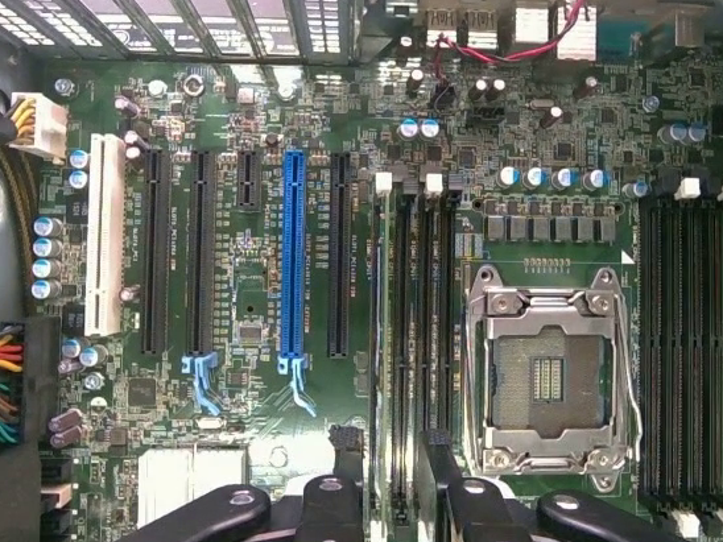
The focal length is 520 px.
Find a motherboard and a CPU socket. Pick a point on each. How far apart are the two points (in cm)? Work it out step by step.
Motherboard: pixel (388, 251), depth ≈ 23.5 cm
CPU socket: pixel (546, 396), depth ≈ 23.5 cm
Offset across the image ≈ 9.8 cm
Depth offset = 23.5 - 23.5 = 0.0 cm
Straight-line distance = √(offset across the image² + depth offset²) = √(9.8² + 0.0²) = 9.8 cm
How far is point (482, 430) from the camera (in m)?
0.234
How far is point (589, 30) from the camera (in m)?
0.213
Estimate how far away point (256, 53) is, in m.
0.228
